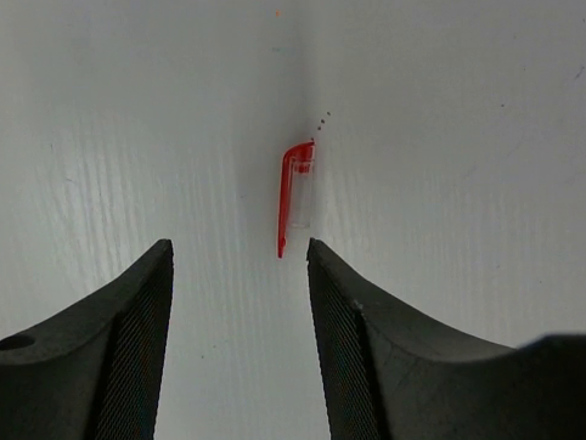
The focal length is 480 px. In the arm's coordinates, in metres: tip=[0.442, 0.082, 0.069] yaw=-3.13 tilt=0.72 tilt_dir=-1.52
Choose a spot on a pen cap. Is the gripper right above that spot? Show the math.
Pen cap: at (296, 197)
Spot straight below the gripper: (243, 212)
Gap right in the image ≈ 0.022 m
Gap up in the image ≈ 0.008 m
Image right, in the arm's axes = (cos(yaw), sin(yaw)) = (cos(-3.13), sin(-3.13)) = (-1.000, -0.012)
Image up, in the arm's axes = (-sin(yaw), cos(yaw)) = (0.012, -1.000)
Move = gap right * image right + gap up * image up = 0.022 * (-1.000, -0.012) + 0.008 * (0.012, -1.000) = (-0.022, -0.008) m
Target = tip + move = (0.442, 0.082) + (-0.022, -0.008) = (0.420, 0.074) m
Length of the move = sqrt((-0.022)^2 + (-0.008)^2) = 0.023 m
Lined up (within 0.02 m)? 0.023 >= 0.02, so no
